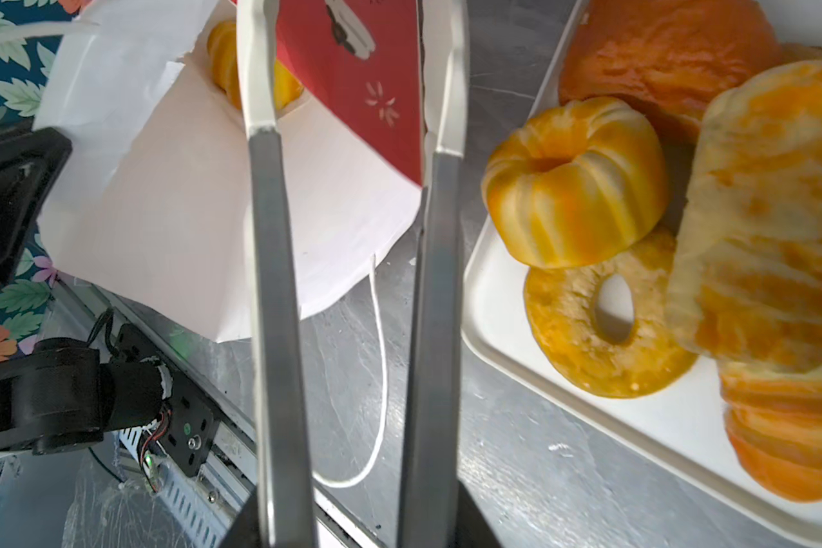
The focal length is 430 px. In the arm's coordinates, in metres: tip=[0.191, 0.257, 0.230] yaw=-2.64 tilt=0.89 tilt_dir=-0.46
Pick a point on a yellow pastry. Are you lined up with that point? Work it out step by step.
Yellow pastry: pixel (575, 179)
Going straight down, the gripper lands at: (554, 407)
Offset right in the picture: about 0.036 m
Offset up in the picture: about 0.105 m
Picture right, in the arm's axes = (cos(yaw), sin(yaw)) = (cos(-2.64), sin(-2.64)) = (-0.877, -0.481)
Picture up, in the arm's axes = (-sin(yaw), cos(yaw)) = (0.481, -0.877)
Move = offset right * picture right + offset up * picture up = 0.036 * (-0.877, -0.481) + 0.105 * (0.481, -0.877) = (0.019, -0.109) m
Goal = tip + move = (0.191, 0.257) + (0.019, -0.109) = (0.210, 0.148) m
Length of the move = sqrt(0.019^2 + (-0.109)^2) = 0.111 m
Lined up (within 0.02 m)? 0.111 >= 0.02, so no
